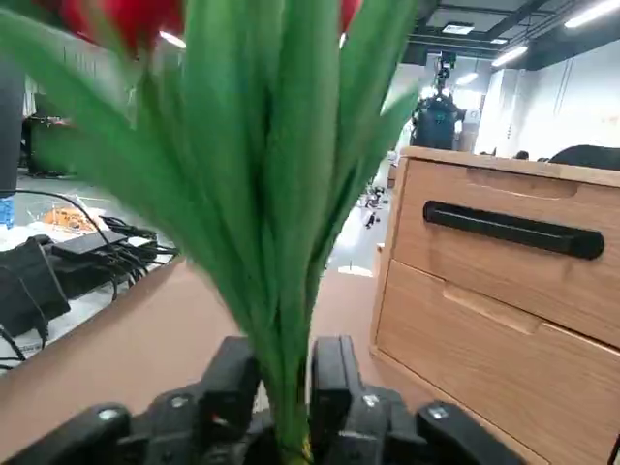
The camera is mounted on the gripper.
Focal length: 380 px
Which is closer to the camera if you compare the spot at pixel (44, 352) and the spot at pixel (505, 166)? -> The spot at pixel (505, 166).
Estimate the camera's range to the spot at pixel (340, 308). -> 74.7 cm.
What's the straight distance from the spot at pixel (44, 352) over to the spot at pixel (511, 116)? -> 780.9 cm.
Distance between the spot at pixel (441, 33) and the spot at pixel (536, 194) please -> 732.9 cm.
